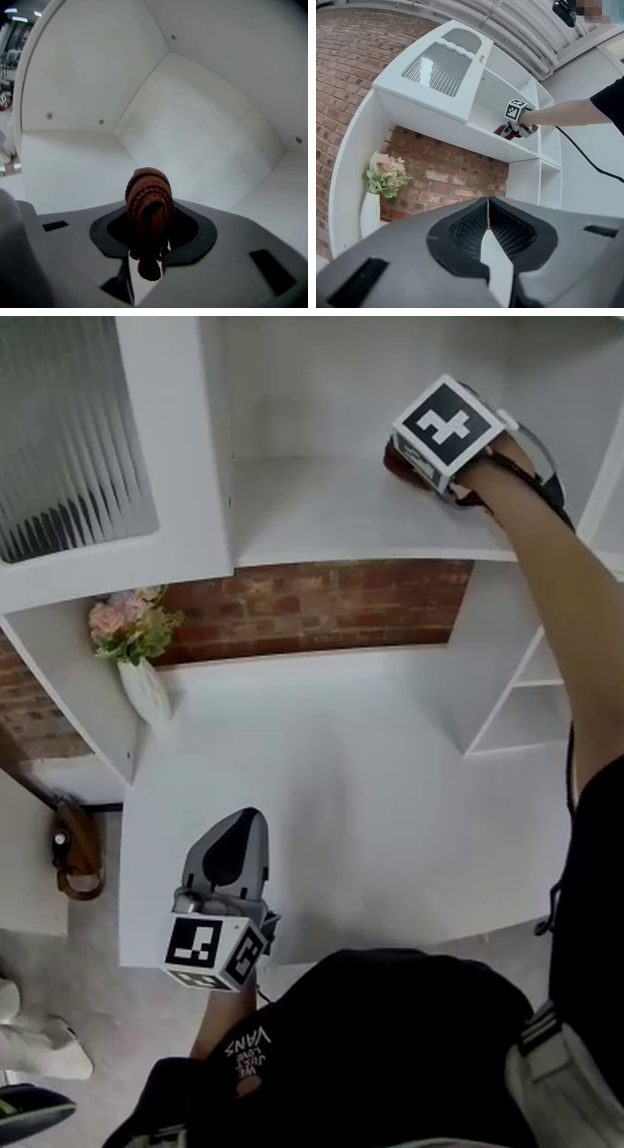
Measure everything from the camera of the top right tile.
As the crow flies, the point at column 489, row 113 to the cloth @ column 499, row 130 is 23.2 centimetres.
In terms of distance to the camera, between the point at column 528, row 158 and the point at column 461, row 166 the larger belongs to the point at column 461, row 166.
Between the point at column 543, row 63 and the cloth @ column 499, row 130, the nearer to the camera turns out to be the cloth @ column 499, row 130.
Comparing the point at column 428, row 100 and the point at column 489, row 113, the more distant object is the point at column 489, row 113.
